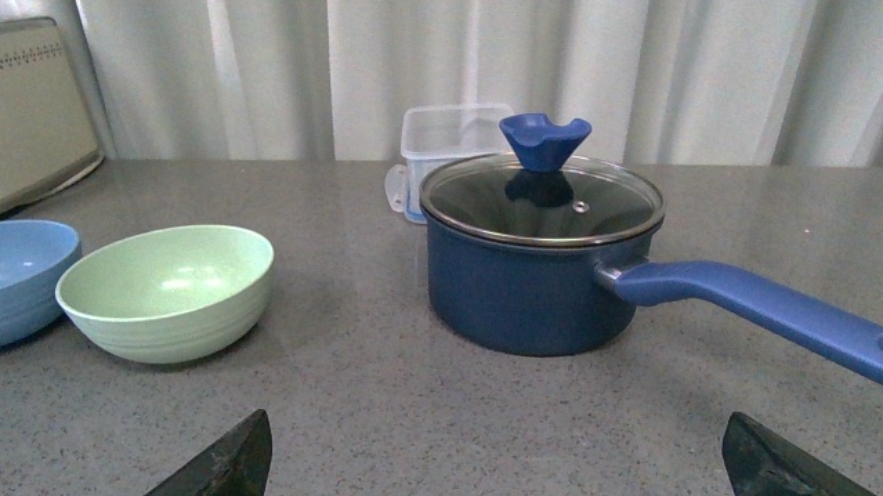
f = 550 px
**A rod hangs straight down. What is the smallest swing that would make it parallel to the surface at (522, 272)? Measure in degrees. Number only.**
4

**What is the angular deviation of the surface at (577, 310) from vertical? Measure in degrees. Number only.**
6

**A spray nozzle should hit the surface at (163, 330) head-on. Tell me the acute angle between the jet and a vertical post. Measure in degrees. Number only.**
76

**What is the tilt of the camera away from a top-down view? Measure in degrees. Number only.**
65

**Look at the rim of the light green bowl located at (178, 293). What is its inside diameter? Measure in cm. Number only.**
12.6

